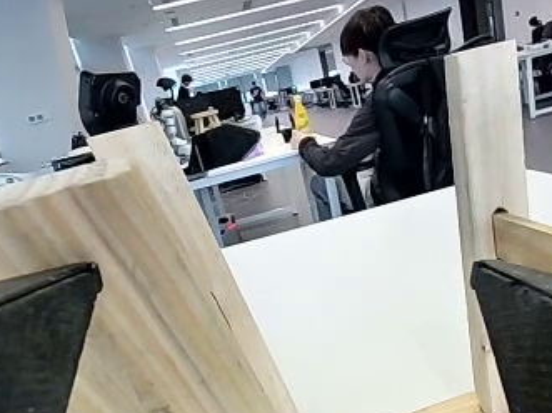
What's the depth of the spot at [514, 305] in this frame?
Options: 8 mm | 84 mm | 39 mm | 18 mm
84 mm
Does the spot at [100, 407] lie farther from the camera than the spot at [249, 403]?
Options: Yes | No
No
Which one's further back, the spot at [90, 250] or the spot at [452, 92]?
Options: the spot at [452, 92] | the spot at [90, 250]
the spot at [452, 92]
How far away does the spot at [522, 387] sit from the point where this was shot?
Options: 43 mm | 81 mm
81 mm
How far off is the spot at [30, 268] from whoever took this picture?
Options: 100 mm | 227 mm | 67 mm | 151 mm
100 mm
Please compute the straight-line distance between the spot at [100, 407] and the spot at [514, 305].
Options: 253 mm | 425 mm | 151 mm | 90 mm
90 mm
